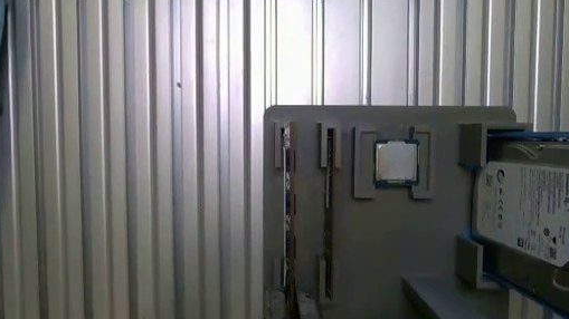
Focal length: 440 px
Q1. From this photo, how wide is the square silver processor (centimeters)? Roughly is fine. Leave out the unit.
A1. 3

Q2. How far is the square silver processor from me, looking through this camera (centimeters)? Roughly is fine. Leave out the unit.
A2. 35

